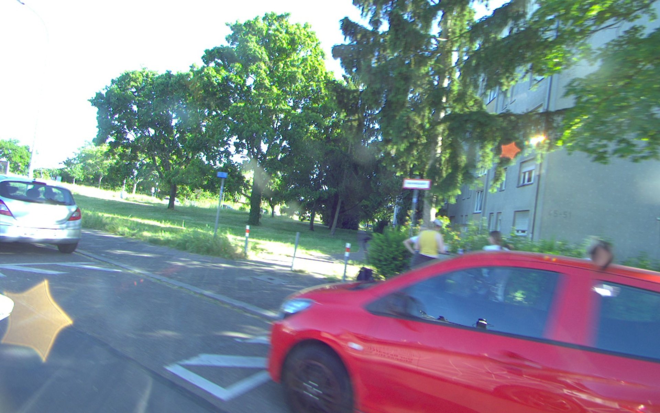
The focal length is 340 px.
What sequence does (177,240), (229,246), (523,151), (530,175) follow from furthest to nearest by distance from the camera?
(530,175)
(177,240)
(229,246)
(523,151)

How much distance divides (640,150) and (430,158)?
15.2 ft

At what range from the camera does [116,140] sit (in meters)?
32.7

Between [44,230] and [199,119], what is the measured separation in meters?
22.5

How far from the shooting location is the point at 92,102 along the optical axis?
2870cm

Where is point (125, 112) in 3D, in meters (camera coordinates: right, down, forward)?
(-18.47, -8.93, 30.40)

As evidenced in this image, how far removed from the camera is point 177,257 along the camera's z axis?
8.66m

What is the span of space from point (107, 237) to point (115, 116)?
29079 millimetres

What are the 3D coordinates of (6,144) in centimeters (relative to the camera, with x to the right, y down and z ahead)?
(-6265, -1322, 6542)

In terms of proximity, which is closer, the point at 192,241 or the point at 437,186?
the point at 437,186

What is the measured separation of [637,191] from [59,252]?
2189 centimetres

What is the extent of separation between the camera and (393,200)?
30.4 meters

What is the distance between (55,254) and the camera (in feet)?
23.9

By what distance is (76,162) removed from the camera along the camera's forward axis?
220 feet

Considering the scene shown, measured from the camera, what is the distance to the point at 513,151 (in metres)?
8.25

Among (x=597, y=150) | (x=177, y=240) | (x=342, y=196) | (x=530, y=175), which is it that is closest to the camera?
(x=597, y=150)

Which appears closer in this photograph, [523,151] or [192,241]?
[523,151]

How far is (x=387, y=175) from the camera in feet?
96.0

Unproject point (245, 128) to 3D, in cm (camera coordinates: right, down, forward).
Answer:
(-581, -568, 2297)

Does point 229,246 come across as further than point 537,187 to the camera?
No

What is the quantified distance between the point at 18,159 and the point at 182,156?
56.7 m

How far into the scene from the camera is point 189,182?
22.2 metres

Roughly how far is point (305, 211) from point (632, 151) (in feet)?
134
